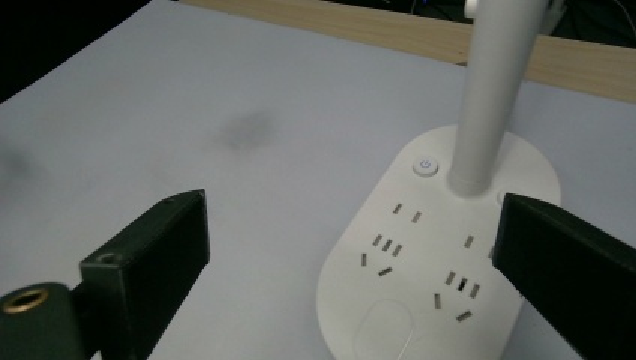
- Could you check if the round power button located at 426,165 is closer to the camera than 100 mm? Write 1 for yes and 0 for no.
- 0
- What distance is the spot at pixel 236,152 from the camera at? Roughly is fine.
- approximately 306 mm
- Checking: how far is the spot at pixel 65,227 from the round power button located at 426,165? Roughly is fine.
- approximately 325 mm
- Could you estimate how far the spot at pixel 204,144 is from the camera? Roughly is fine.
- approximately 322 mm
- Which has more distance from the camera: the spot at pixel 582,342 or the spot at pixel 147,161?
- the spot at pixel 147,161
- depth of the spot at pixel 65,227
Roughly is fine.
- approximately 303 mm
